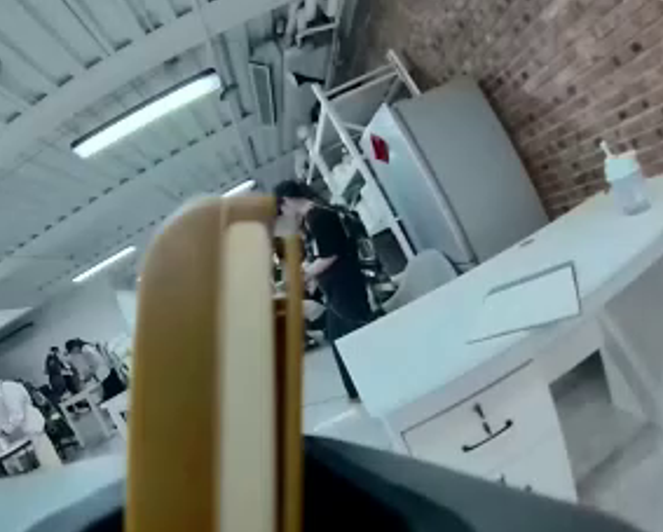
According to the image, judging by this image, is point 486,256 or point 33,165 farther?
point 33,165

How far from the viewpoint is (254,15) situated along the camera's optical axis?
223.4 cm

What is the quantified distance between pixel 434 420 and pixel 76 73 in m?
2.974

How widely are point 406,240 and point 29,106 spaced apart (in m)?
2.915

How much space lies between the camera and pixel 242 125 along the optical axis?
4137mm

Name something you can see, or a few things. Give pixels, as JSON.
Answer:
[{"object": "calculator", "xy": [207, 427]}]

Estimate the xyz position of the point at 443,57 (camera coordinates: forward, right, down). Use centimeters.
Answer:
(201.1, 73.4, -126.7)

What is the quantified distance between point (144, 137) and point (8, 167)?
142.3 centimetres

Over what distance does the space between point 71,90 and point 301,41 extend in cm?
187.2

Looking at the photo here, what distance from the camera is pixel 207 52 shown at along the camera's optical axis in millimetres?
2639

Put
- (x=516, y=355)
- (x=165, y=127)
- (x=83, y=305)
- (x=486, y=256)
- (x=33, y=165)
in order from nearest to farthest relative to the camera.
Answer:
1. (x=516, y=355)
2. (x=486, y=256)
3. (x=33, y=165)
4. (x=165, y=127)
5. (x=83, y=305)

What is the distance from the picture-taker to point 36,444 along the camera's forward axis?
2.662 meters

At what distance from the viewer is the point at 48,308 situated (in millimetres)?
3936

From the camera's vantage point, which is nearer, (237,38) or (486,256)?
(486,256)

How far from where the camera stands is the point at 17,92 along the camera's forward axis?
5.704 ft

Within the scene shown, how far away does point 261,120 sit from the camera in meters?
4.107

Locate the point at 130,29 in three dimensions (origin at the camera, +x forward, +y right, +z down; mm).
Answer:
(1924, -1344, -1683)

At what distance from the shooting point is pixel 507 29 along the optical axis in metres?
1.481
